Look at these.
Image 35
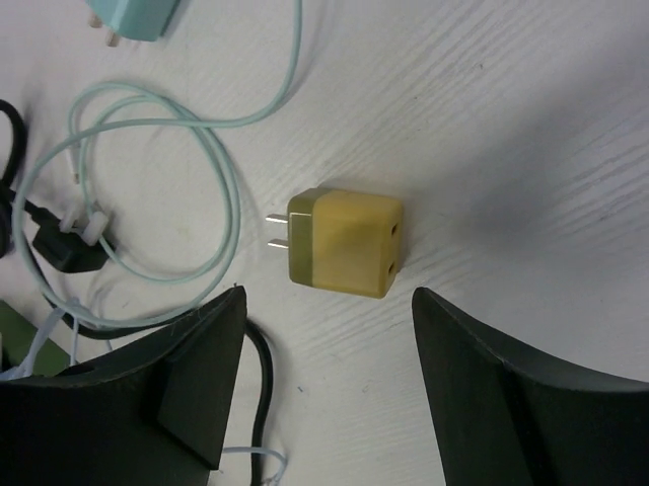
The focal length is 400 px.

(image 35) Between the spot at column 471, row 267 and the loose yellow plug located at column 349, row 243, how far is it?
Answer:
54 millimetres.
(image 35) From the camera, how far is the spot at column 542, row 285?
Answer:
160 millimetres.
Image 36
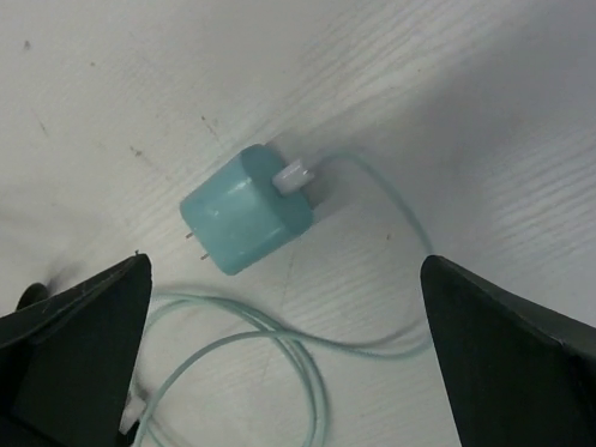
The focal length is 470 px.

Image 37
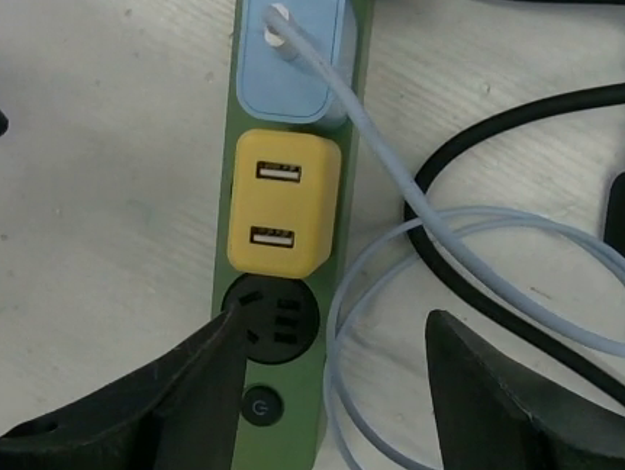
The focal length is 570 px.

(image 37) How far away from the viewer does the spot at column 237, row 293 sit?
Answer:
211 millimetres.
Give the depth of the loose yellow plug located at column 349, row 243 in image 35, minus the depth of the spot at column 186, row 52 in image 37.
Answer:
-73 millimetres.
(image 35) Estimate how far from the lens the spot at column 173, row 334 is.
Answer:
97 millimetres.
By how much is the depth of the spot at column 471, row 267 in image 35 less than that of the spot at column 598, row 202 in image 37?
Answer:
45 millimetres.
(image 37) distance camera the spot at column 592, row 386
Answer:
223 millimetres.
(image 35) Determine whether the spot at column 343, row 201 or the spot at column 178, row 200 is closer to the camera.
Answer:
The spot at column 343, row 201.
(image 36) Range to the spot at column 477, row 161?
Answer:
191 millimetres.
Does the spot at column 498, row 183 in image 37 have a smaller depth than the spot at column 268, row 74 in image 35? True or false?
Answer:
False.
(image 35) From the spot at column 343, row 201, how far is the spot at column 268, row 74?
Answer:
69 millimetres.
